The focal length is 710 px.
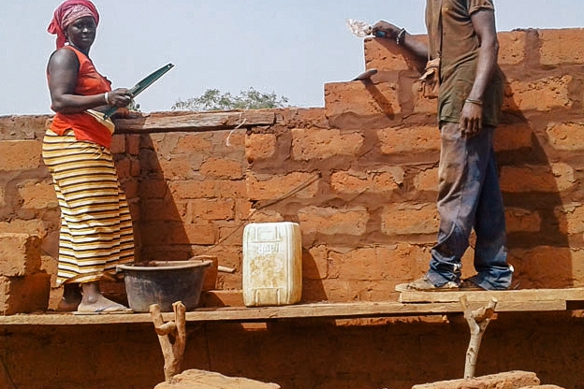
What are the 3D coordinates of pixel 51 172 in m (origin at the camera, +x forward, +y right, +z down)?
(4.33, -1.48, -0.14)

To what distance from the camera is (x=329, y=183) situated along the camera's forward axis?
4.32 metres

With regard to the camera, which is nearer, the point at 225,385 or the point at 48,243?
the point at 225,385

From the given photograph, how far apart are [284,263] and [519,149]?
1.54m

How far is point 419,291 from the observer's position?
3.67 metres

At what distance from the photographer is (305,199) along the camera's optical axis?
4.33 metres

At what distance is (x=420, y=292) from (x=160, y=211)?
7.46 ft

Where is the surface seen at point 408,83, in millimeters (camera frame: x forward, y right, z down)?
(4244, 703, -669)

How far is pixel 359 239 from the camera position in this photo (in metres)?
4.27

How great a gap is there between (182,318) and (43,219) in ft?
5.02

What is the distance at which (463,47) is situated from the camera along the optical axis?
3.76m

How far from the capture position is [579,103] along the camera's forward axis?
409cm

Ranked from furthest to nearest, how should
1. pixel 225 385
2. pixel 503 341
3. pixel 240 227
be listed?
pixel 240 227
pixel 503 341
pixel 225 385

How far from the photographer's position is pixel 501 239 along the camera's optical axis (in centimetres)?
381

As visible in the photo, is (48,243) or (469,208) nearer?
(469,208)

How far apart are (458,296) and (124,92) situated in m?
2.20

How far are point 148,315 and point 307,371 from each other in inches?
42.2

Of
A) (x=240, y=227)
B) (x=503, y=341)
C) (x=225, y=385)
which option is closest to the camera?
(x=225, y=385)

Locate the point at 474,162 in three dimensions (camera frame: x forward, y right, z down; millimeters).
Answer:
(3679, 953, -168)

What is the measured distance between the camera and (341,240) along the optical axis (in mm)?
4290

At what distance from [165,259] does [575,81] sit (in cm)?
299

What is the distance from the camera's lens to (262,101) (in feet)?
79.5
